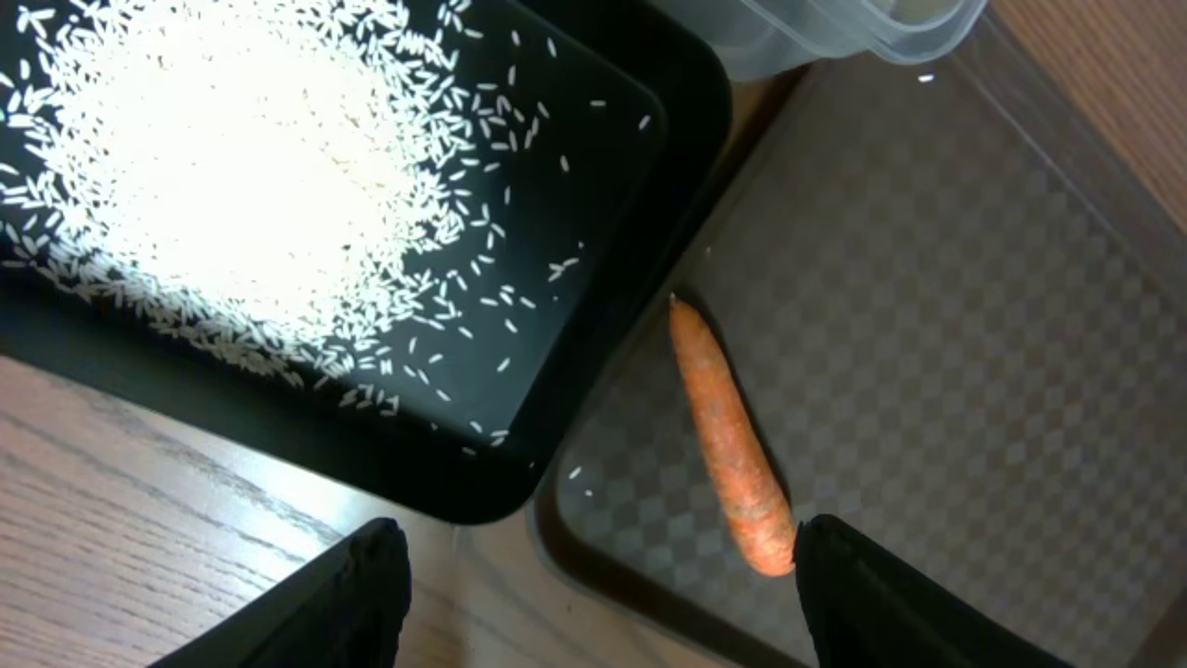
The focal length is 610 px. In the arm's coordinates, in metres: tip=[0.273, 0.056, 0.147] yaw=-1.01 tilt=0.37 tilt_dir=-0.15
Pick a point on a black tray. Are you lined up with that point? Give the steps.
Black tray: at (640, 64)
Going straight down, the gripper lands at: (501, 352)
Error right in the picture ~ 0.052 m
Error up in the picture ~ 0.110 m
Picture right, in the arm's axes = (cos(yaw), sin(yaw)) = (cos(-1.01), sin(-1.01)) = (0.532, -0.847)
Picture up, in the arm's axes = (-sin(yaw), cos(yaw)) = (0.847, 0.532)
Move = error right * picture right + error up * picture up = 0.052 * (0.532, -0.847) + 0.110 * (0.847, 0.532) = (0.121, 0.014) m
Goal = tip + move = (0.273, 0.056) + (0.121, 0.014) = (0.394, 0.070) m
Length of the move = sqrt(0.121**2 + 0.014**2) = 0.122 m
Lined up (within 0.02 m)? 0.122 >= 0.02, so no
